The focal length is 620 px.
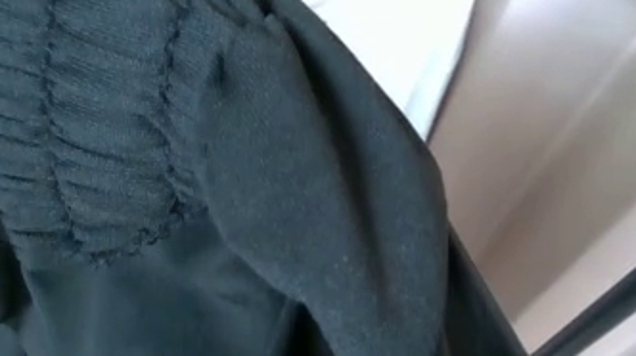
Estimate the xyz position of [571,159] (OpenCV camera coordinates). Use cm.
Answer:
(26.0, -1.8, 63.4)

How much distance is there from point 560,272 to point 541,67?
210mm

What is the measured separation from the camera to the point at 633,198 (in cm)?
54.1

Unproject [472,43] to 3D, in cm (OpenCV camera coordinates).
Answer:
(14.6, -12.7, 59.8)

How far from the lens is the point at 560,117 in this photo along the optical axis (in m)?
0.633

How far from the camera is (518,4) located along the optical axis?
0.538m

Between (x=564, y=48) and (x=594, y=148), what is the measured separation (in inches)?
4.15

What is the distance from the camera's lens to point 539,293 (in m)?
0.666

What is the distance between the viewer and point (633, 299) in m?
0.348

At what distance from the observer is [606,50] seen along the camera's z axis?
0.562 m

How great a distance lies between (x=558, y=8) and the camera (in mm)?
533

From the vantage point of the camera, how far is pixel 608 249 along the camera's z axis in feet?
1.857

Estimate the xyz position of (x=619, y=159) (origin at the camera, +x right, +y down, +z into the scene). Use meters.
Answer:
(0.275, -0.017, 0.562)

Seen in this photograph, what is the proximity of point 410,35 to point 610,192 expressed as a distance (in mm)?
236

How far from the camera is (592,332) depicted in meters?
0.376
